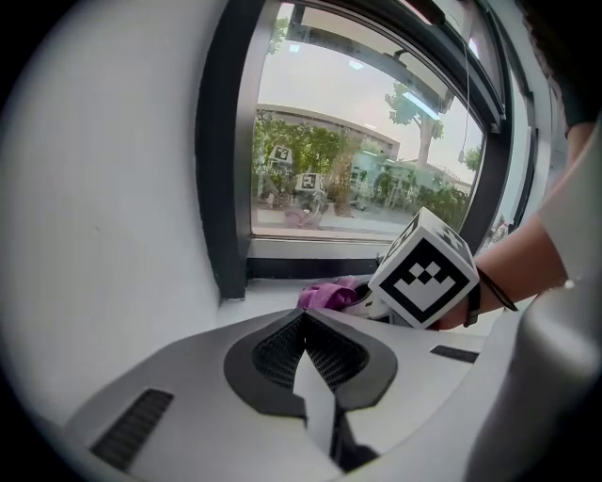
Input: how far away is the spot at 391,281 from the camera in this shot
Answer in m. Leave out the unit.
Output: 0.09
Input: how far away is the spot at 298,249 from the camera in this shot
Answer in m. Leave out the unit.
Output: 0.29
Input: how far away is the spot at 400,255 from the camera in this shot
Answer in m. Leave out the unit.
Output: 0.09
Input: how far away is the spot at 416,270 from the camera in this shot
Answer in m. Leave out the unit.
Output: 0.08
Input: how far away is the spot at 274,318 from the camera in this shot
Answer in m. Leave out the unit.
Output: 0.09
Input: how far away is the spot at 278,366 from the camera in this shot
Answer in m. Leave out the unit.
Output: 0.07
